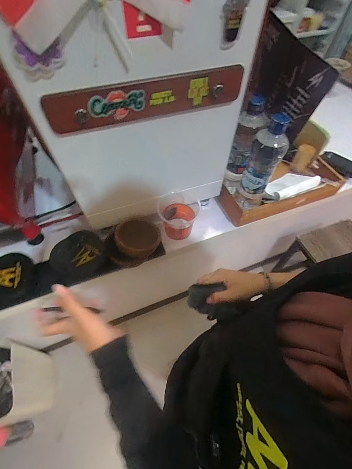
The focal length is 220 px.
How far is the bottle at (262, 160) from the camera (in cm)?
48.1
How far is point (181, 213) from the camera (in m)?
0.48
